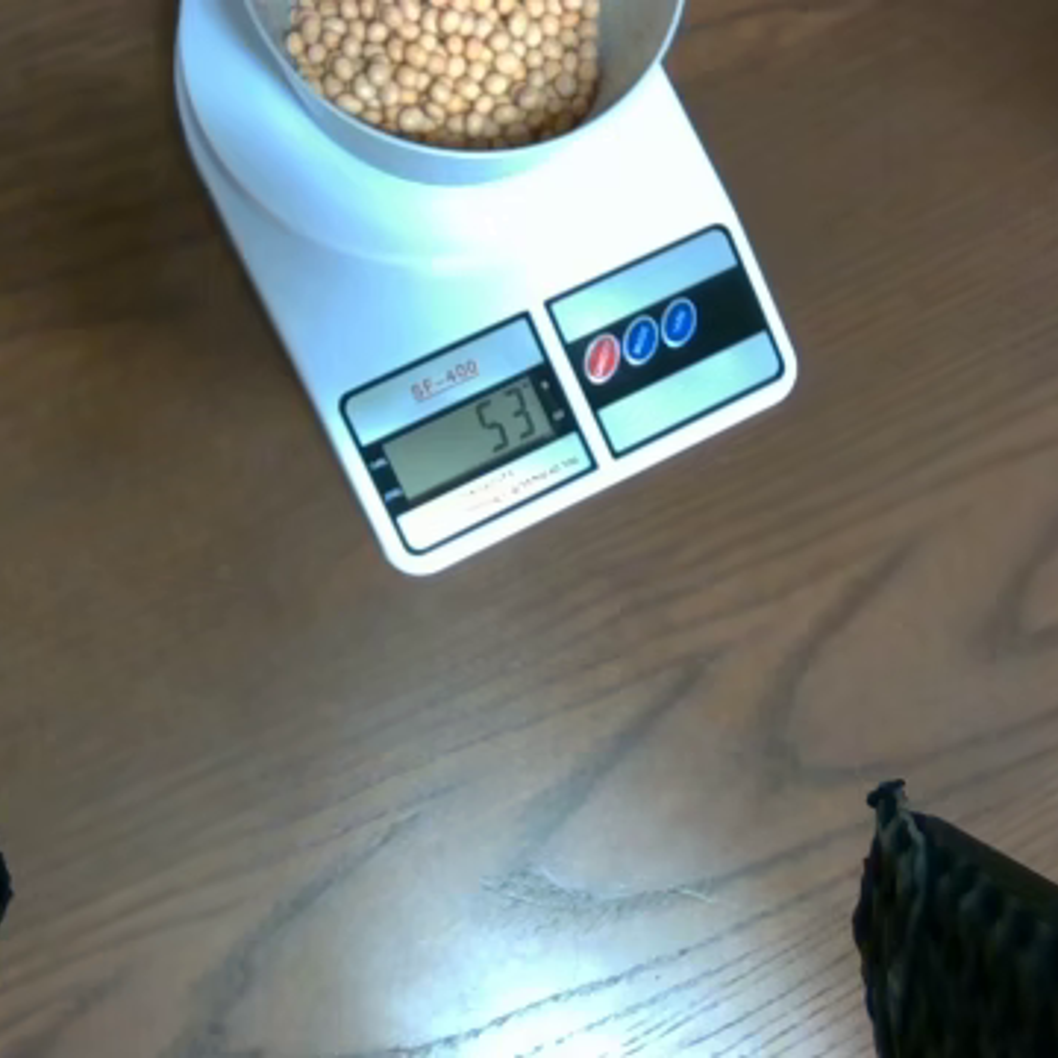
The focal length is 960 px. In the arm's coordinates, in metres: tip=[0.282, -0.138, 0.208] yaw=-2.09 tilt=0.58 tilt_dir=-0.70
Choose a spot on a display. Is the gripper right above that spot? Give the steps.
Display: at (486, 427)
Going straight down, the gripper lands at: (361, 707)
Gap right in the picture ~ 0.038 m
Gap up in the picture ~ 0.089 m
Picture right, in the arm's axes = (cos(yaw), sin(yaw)) = (cos(-2.09), sin(-2.09)) = (-0.496, -0.868)
Picture up, in the arm's axes = (-sin(yaw), cos(yaw)) = (0.868, -0.496)
Move = gap right * picture right + gap up * picture up = 0.038 * (-0.496, -0.868) + 0.089 * (0.868, -0.496) = (0.058, -0.077) m
New position = tip + move = (0.282, -0.138) + (0.058, -0.077) = (0.340, -0.215) m
Length of the move = sqrt(0.058**2 + (-0.077)**2) = 0.096 m
Lined up (within 0.02 m)? 0.096 >= 0.02, so no
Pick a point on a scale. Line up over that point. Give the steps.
Scale: at (527, 318)
Going straight down, the gripper lands at: (361, 707)
Gap right in the picture ~ 0.050 m
Gap up in the picture ~ 0.123 m
Picture right, in the arm's axes = (cos(yaw), sin(yaw)) = (cos(-2.09), sin(-2.09)) = (-0.496, -0.868)
Picture up, in the arm's axes = (-sin(yaw), cos(yaw)) = (0.868, -0.496)
Move = gap right * picture right + gap up * picture up = 0.050 * (-0.496, -0.868) + 0.123 * (0.868, -0.496) = (0.082, -0.104) m
New position = tip + move = (0.282, -0.138) + (0.082, -0.104) = (0.364, -0.242) m
Length of the move = sqrt(0.082**2 + (-0.104)**2) = 0.132 m
Lined up before moving (within 0.02 m)? 0.132 >= 0.02, so no
